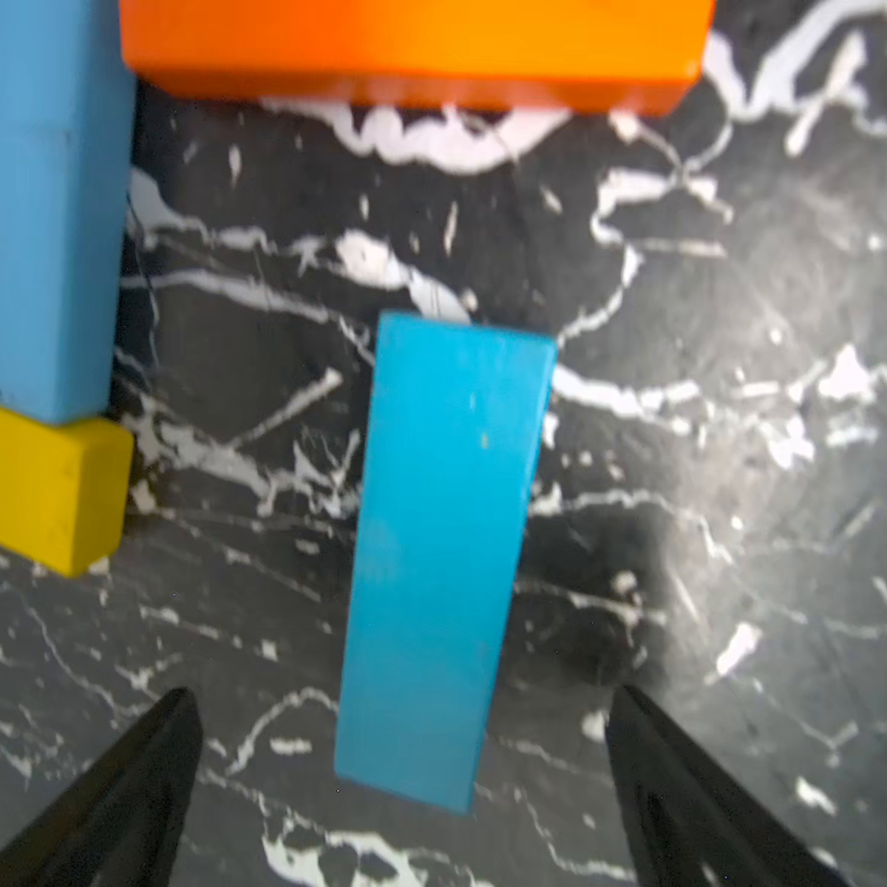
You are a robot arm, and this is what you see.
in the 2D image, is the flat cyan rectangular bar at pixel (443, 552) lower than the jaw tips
No.

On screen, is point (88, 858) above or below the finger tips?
In the image, point (88, 858) is below the finger tips.

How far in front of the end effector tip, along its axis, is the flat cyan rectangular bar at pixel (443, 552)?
Something like 0.6 cm.

